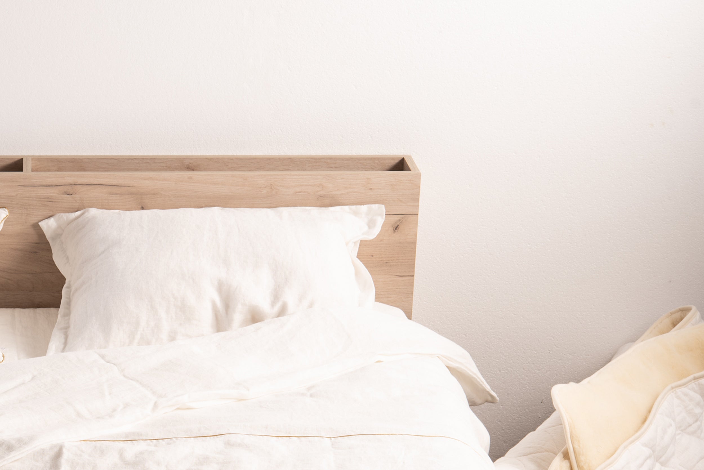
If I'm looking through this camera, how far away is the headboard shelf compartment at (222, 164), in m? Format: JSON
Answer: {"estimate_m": 1.83}
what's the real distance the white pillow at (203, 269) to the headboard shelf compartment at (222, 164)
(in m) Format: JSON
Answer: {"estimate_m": 0.37}
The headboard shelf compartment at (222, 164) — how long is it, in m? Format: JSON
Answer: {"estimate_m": 0.82}
